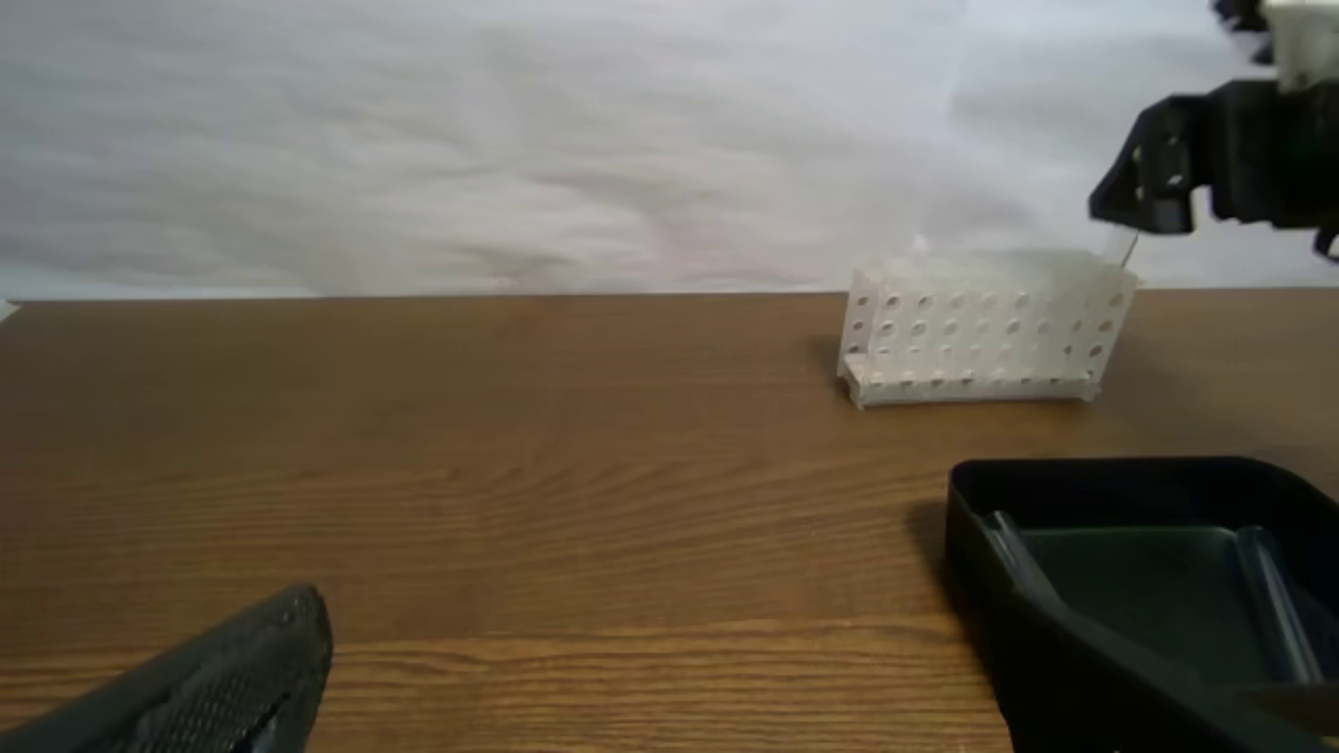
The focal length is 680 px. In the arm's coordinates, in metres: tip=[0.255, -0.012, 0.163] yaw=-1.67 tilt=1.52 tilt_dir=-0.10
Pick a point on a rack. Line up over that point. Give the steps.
Rack: pixel (984, 331)
Spot straight below the gripper: below the picture
Offset right in the picture ≈ 0.212 m
Offset up in the picture ≈ 0.351 m
Picture right, in the arm's axes = (cos(yaw), sin(yaw)) = (cos(-1.67), sin(-1.67)) = (-0.099, -0.995)
Picture up, in the arm's axes = (-sin(yaw), cos(yaw)) = (0.995, -0.099)
Move = offset right * picture right + offset up * picture up = 0.212 * (-0.099, -0.995) + 0.351 * (0.995, -0.099) = (0.328, -0.246) m
New position = tip + move = (0.255, -0.012) + (0.328, -0.246) = (0.583, -0.258) m
Distance to move = sqrt(0.328^2 + (-0.246)^2) = 0.410 m
Lined up before moving (within 0.02 m)? 0.410 >= 0.02, so no
